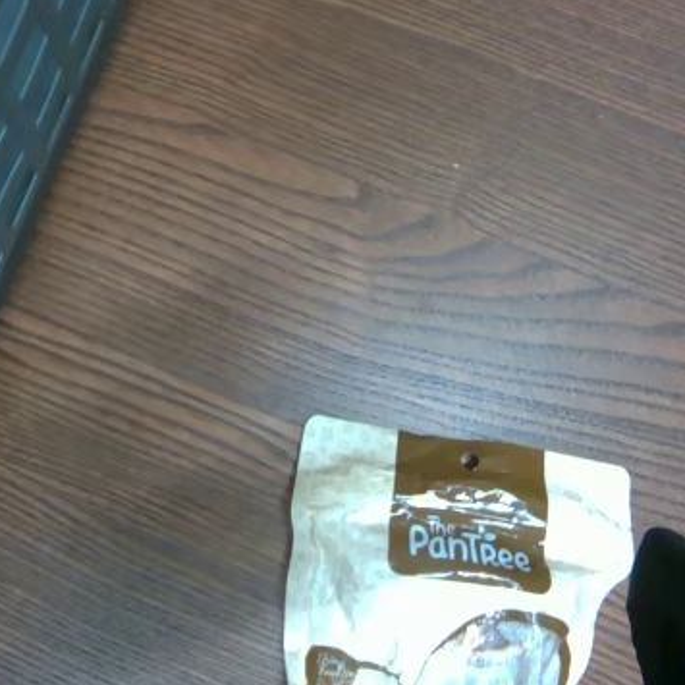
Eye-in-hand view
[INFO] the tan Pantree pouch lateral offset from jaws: 7.9 cm right.
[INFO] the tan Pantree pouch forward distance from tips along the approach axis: 13.7 cm.
